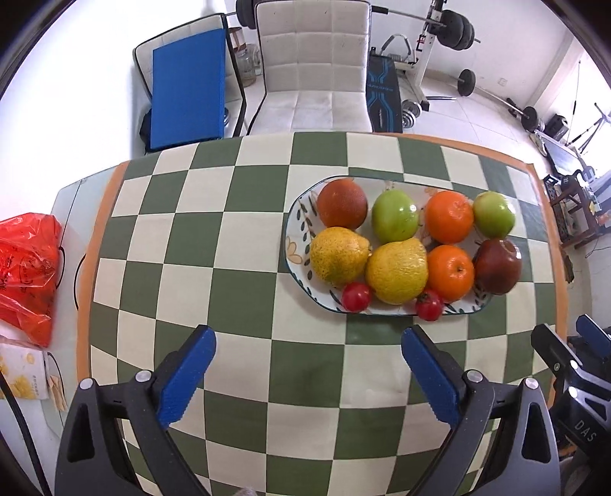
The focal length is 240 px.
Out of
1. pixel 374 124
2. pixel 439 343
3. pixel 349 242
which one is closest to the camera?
pixel 349 242

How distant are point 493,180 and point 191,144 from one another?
20.57 inches

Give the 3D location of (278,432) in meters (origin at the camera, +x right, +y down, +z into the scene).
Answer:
(-0.034, 0.201, 0.214)

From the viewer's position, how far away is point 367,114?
28.11 inches

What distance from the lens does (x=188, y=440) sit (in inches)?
8.17

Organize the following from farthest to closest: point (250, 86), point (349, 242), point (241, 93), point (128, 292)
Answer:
point (250, 86) > point (241, 93) > point (128, 292) > point (349, 242)

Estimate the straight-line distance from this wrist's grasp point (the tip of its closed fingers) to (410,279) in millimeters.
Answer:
113

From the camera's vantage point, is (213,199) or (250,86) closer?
(213,199)

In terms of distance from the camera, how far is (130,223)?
11.64 inches

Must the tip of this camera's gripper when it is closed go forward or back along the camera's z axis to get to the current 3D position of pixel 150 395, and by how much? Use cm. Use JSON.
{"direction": "back", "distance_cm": 7.2}

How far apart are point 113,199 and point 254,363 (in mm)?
381

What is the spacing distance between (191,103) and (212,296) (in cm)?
73.0

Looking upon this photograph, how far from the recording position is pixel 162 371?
0.070m

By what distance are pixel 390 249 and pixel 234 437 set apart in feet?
0.909

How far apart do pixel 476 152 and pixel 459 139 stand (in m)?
1.317

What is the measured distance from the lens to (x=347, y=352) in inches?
9.40

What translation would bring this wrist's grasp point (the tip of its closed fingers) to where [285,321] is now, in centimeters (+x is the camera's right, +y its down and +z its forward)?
(-2.4, 3.4, 12.0)

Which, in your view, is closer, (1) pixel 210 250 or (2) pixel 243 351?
(2) pixel 243 351

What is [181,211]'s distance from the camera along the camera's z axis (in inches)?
11.57

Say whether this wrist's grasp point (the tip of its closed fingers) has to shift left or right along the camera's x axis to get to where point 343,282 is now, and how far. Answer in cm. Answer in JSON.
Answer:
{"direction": "right", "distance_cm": 3.3}

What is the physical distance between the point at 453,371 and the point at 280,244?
231mm

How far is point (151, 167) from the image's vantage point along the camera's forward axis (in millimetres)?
323

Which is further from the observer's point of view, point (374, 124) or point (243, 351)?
point (374, 124)

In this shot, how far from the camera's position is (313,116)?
2.373 feet

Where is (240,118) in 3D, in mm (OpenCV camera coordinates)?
(-260, -539, 757)

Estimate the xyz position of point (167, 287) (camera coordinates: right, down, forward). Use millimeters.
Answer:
(-183, 37, 265)

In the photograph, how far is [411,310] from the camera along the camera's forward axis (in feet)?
0.723
